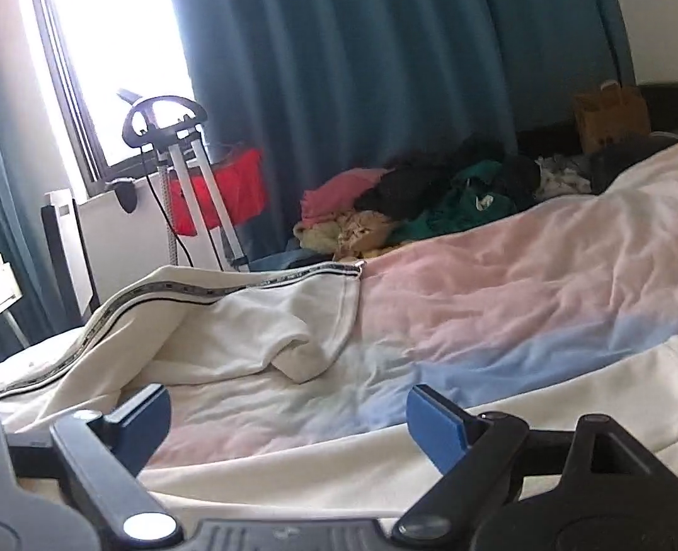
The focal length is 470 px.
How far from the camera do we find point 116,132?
1.818 metres

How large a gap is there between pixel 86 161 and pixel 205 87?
692 mm

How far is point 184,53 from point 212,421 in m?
1.564

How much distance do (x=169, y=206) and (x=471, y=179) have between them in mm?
887

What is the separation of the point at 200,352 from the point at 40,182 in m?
1.742

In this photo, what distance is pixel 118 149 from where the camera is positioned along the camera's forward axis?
6.045 ft

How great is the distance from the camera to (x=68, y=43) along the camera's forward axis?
1683 mm

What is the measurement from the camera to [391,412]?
1.339 ft

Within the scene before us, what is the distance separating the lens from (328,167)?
1.692m

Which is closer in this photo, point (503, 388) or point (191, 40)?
point (503, 388)

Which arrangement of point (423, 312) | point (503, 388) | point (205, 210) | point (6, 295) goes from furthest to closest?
point (6, 295) > point (205, 210) > point (423, 312) > point (503, 388)

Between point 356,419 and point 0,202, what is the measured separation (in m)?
2.023

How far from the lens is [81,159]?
1.832m

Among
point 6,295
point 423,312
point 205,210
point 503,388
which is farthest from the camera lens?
point 6,295

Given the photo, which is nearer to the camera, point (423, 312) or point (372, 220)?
point (423, 312)

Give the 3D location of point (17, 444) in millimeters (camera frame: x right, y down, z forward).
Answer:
(-65, 34, 74)

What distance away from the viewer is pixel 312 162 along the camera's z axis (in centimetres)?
168.1

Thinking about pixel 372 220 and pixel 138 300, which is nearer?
pixel 138 300

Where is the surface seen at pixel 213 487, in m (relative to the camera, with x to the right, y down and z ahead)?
(-0.101, 0.176, 0.349)

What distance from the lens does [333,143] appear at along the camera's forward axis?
1.671 meters

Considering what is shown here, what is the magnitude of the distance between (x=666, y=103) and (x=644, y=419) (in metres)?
1.591

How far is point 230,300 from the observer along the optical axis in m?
0.653

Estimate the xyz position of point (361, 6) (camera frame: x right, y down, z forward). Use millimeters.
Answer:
(105, -984, 1514)
